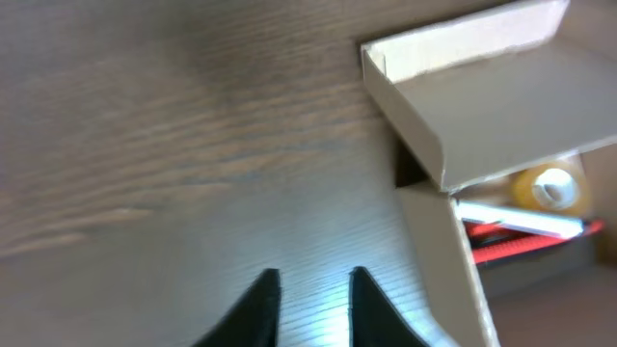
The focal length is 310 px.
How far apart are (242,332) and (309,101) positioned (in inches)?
9.77

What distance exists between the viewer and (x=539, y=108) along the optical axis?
24.2 cm

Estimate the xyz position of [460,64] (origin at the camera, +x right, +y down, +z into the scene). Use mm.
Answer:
(146, -107, 303)

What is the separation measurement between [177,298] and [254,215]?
0.100 metres

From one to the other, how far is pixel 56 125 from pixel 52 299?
0.484 feet

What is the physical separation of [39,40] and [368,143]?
0.296 m

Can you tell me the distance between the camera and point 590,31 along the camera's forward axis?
28.3cm

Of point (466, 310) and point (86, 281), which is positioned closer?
point (466, 310)

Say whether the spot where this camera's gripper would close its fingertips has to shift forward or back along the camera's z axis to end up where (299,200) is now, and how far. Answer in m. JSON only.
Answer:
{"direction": "forward", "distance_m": 0.192}

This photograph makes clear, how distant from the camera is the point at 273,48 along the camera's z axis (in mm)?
282

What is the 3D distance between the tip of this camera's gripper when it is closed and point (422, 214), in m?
0.187

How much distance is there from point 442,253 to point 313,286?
119mm

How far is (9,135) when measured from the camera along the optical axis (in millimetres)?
258

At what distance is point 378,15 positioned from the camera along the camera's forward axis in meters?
0.294

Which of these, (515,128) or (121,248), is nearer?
(515,128)

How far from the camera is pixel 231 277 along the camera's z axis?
0.281 m

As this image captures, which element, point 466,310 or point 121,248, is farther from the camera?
point 121,248

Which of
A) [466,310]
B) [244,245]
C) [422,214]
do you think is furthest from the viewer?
[244,245]

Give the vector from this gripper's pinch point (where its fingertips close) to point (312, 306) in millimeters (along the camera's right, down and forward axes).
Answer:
(3, 90, 195)

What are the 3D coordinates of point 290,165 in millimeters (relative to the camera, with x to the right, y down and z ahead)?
(-18, -8, 286)

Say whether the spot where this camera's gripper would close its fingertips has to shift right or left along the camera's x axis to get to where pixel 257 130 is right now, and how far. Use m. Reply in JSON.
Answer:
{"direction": "left", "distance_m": 0.046}

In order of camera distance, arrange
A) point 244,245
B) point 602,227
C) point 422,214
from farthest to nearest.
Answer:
point 602,227, point 244,245, point 422,214

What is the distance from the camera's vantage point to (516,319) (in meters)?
0.268

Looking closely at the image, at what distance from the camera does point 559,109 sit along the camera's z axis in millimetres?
237

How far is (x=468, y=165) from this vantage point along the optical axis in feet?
0.709

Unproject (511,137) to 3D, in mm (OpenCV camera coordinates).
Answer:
(147, -27, 227)

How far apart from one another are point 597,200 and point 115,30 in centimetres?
47.5
